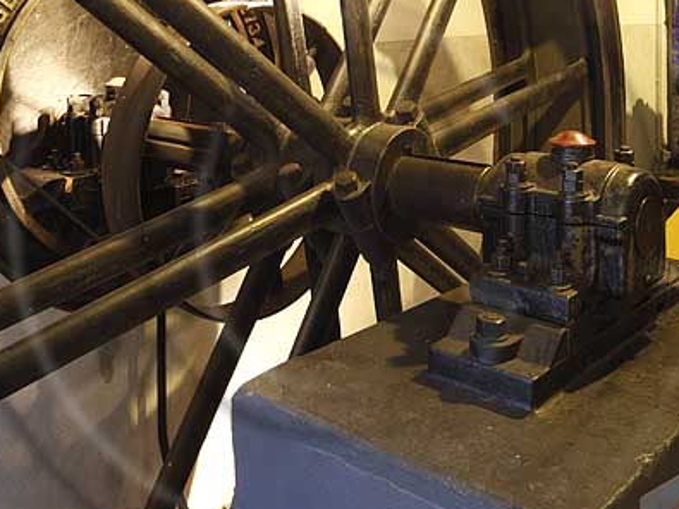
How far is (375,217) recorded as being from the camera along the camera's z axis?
5.00ft

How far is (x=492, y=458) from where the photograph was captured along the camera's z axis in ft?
3.52

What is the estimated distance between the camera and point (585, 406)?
119cm

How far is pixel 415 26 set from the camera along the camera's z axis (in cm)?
338

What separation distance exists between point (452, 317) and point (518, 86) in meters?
1.17

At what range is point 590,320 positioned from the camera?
127 centimetres

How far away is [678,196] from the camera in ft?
15.6

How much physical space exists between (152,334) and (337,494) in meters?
1.45

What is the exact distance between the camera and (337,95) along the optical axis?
163 cm

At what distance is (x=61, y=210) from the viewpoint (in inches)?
84.8

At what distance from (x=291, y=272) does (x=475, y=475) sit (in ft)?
4.25

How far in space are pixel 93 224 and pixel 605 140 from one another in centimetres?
118

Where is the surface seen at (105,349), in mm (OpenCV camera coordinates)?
(-592, 240, 2375)

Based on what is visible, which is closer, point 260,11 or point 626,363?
point 626,363

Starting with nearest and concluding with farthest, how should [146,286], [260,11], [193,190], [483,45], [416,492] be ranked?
[416,492] → [146,286] → [193,190] → [260,11] → [483,45]

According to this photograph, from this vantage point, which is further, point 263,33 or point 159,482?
point 263,33

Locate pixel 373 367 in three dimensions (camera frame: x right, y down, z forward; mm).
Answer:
(48, 157, 1319)

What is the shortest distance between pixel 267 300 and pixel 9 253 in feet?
1.94

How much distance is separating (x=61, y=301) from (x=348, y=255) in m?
0.54

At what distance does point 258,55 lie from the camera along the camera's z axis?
1.39 m

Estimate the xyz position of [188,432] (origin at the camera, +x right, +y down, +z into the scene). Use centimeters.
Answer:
(-25, 30, 157)

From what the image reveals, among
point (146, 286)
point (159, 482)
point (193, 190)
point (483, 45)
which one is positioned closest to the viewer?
point (146, 286)

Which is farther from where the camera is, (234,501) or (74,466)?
(74,466)
